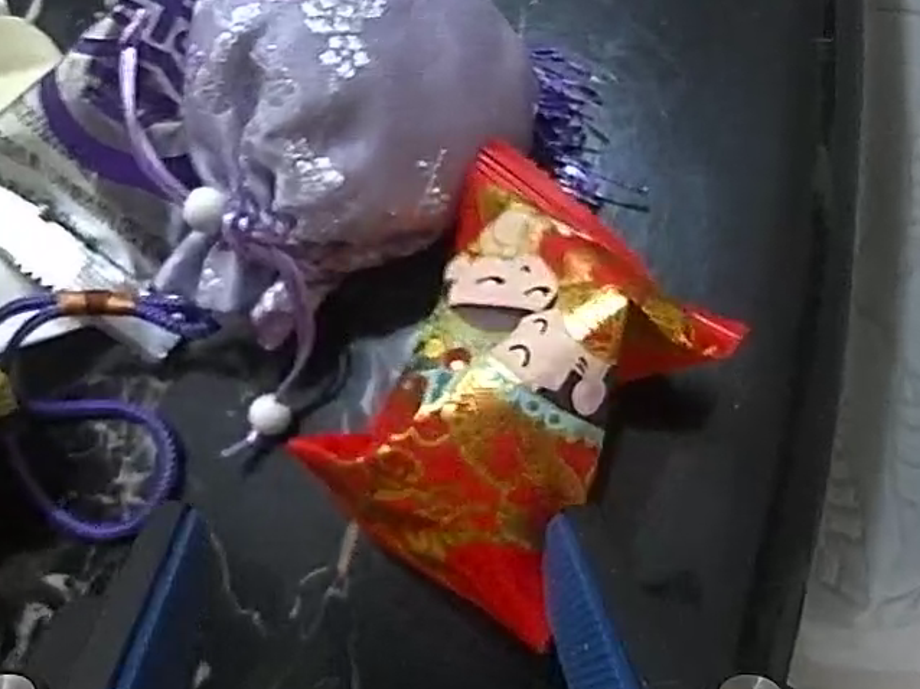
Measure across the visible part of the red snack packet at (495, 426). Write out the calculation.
True size ≈ 5.9 cm
Edges: (408, 561), (617, 240)
Size in pixels = sqrt((617 - 408)^2 + (561 - 240)^2) = 383 px
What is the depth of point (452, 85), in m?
0.146
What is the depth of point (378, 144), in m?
0.144
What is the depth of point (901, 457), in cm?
34.2
